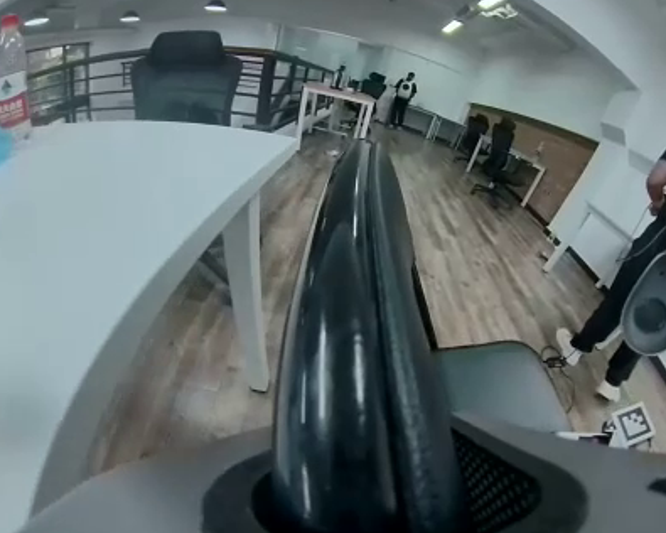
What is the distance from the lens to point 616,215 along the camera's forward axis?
169.4 cm

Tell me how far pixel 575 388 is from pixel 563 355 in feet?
0.709

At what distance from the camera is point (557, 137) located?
9.094 ft

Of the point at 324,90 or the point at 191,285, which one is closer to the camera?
the point at 191,285

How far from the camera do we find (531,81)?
10.931ft

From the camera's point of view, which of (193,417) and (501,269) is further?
(501,269)

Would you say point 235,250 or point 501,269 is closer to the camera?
point 235,250

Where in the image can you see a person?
(643, 260)

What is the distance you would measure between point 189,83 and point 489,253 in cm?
230.7

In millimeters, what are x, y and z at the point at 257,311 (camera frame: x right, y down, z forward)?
(-177, 101, 589)

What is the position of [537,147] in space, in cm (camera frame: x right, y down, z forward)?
(330.8, -212.3, 323.9)

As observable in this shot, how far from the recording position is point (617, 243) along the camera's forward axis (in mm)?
1681

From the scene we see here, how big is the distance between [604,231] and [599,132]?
142.3cm

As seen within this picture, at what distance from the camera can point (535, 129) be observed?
328.2 cm

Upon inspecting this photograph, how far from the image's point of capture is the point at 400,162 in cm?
354.6

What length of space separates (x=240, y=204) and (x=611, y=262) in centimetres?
339.2

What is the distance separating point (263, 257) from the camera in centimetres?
138.1

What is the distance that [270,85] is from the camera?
7.211 ft
